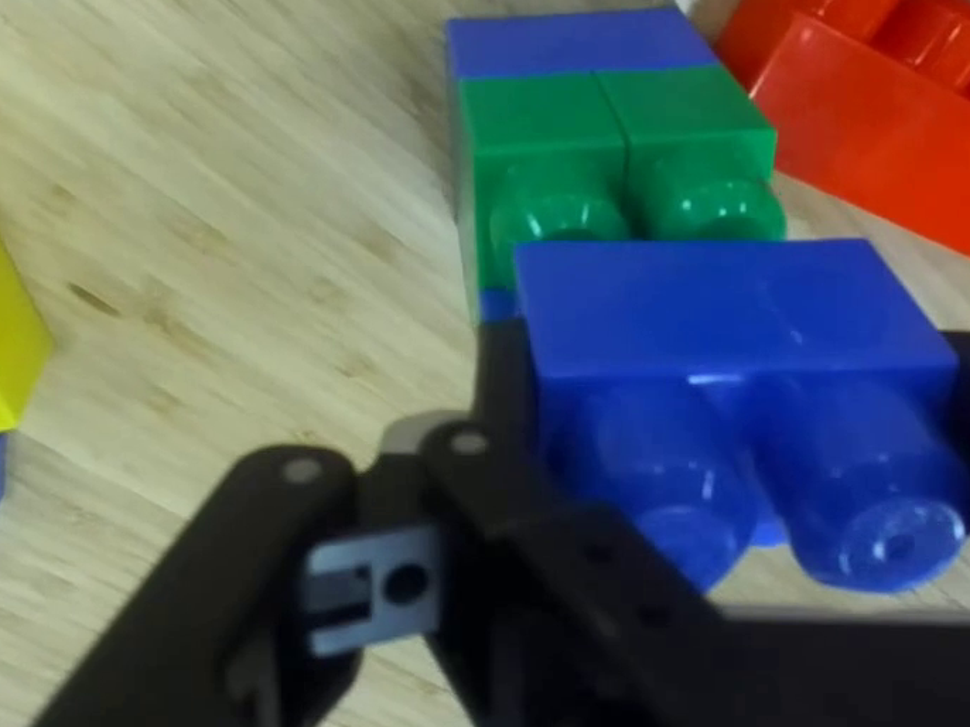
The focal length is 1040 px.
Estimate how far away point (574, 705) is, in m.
0.088
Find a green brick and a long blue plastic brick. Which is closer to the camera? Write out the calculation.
Green brick: at (700, 136), depth ≈ 20.6 cm
Long blue plastic brick: at (744, 359), depth ≈ 14.9 cm
Depths: 14.9 < 20.6
Closer: long blue plastic brick
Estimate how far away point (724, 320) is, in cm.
15.7
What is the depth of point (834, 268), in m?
0.170
